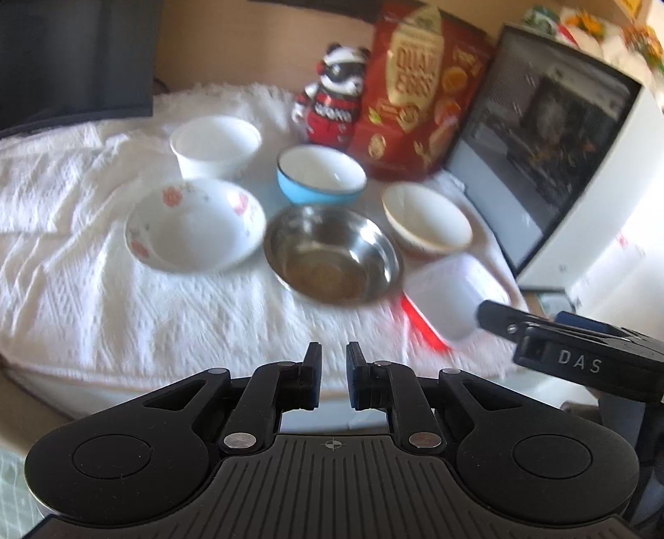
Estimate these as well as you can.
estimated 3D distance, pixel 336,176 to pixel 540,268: 385 mm
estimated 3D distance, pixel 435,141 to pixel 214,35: 501 mm
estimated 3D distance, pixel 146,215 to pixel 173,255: 76 mm
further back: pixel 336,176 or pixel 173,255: pixel 336,176
